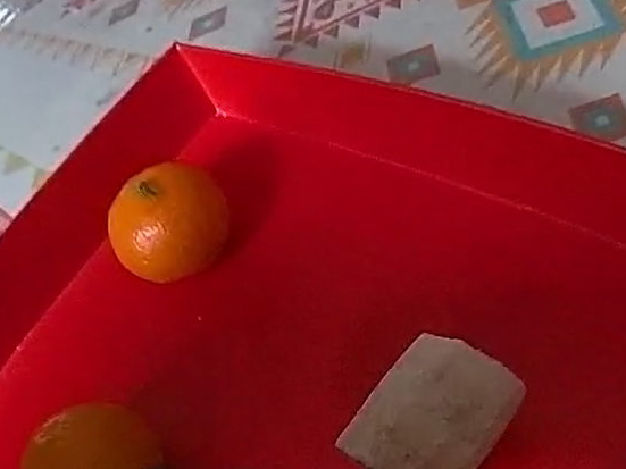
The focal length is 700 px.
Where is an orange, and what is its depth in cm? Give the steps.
Location: (169, 218)
Edge pixels: (113, 249), (223, 195)
Size in the image = √((223 − 113)² + (249 − 195)²) = 123 px
Actual size ≈ 3.5 cm
Distance from the camera = focal length × actual size / size in the image = 700 × 3.5 / 123 = 19.9 cm
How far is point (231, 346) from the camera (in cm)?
18.9
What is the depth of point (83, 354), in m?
0.213
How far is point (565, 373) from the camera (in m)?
0.144
